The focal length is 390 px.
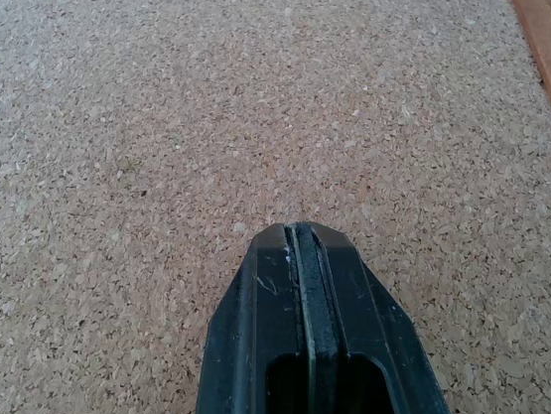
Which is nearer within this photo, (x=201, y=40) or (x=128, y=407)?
(x=128, y=407)

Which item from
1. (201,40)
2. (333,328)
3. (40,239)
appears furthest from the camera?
(201,40)

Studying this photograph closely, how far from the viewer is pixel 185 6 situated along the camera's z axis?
163mm

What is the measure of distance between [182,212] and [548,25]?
0.153 meters

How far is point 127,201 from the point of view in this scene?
114mm

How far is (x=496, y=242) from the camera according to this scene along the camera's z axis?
0.108 metres

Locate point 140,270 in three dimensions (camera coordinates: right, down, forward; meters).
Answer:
(-0.036, 0.017, 0.103)

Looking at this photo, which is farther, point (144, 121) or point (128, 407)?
point (144, 121)

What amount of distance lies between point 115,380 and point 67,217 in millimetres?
49

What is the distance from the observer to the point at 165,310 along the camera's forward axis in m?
0.098

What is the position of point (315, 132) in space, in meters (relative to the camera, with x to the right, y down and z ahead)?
(0.013, -0.024, 0.128)

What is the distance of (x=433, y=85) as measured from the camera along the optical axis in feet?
0.453

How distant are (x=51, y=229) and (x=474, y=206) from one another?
121mm

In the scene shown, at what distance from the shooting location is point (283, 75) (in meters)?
0.141

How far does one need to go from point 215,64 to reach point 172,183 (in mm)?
54

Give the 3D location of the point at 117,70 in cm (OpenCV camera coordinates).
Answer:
(-5.9, -5.1, 14.2)

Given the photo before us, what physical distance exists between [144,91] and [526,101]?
0.131 metres

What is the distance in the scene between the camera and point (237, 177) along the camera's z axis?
0.389 ft

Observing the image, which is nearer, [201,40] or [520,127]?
[520,127]

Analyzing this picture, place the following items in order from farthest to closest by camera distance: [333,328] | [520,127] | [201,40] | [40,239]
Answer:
[201,40], [520,127], [40,239], [333,328]

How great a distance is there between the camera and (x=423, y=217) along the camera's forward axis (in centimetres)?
11.2

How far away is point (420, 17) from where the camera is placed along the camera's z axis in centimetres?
15.8

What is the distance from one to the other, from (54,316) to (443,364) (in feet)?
0.314
